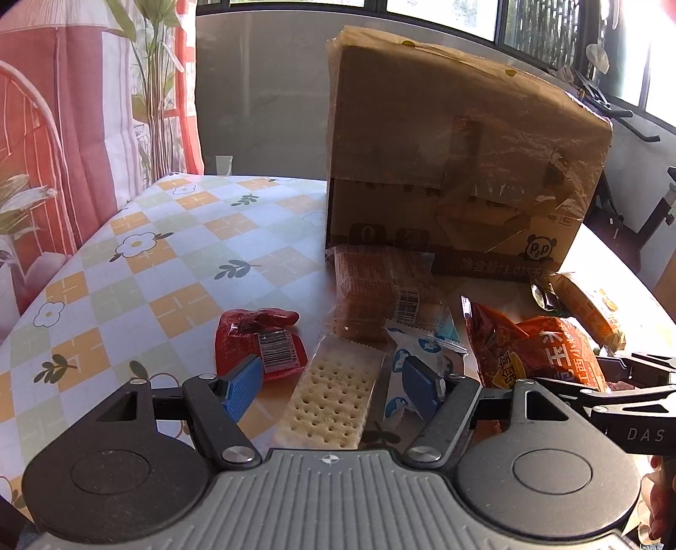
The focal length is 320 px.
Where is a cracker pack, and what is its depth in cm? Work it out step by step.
Location: (334, 398)
Edges: (296, 386), (368, 411)
Span in the image = √((368 − 296)² + (411 − 386)²) = 76 px
Actual span ≈ 4.7 cm
Depth = focal length × actual span / span in the image = 320 × 4.7 / 76 = 19.8 cm
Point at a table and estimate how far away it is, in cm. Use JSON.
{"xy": [169, 254], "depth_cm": 32.0}
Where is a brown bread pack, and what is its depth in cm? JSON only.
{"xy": [380, 292], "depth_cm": 22.9}
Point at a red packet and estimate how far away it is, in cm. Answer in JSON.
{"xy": [262, 343], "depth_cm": 22.2}
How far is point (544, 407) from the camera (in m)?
0.075
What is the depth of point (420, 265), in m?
0.268
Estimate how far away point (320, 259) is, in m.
0.332
